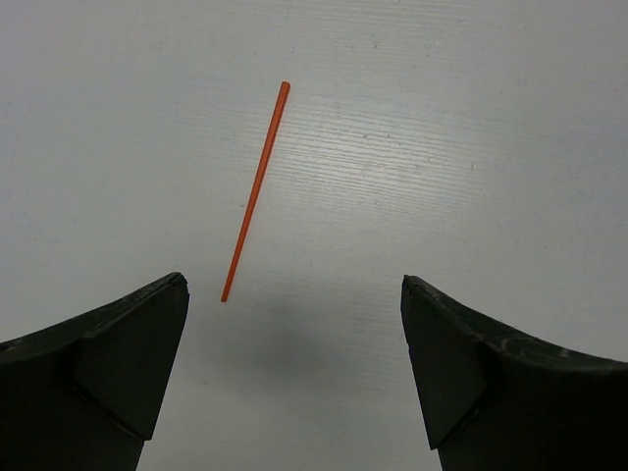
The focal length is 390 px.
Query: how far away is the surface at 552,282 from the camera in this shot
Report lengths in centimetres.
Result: 31.3
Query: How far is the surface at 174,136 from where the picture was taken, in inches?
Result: 12.6
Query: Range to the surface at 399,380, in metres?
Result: 0.323
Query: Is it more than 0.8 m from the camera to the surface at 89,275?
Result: no
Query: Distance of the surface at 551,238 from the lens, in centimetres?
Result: 31.1
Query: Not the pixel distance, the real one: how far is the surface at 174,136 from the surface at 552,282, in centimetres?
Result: 33.5
